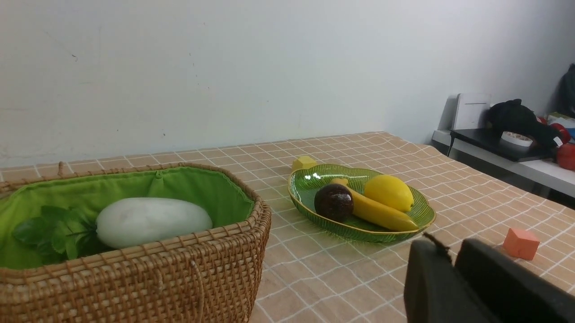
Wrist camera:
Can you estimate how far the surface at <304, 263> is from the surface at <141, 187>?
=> roughly 25 cm
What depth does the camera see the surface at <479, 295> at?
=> Looks like 10 cm.
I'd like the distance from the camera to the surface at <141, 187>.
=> Its depth is about 45 cm.
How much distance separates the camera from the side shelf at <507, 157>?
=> 136 cm from the camera.
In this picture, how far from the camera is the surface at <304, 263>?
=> Estimated at 57 cm.
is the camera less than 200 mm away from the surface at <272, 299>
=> nope
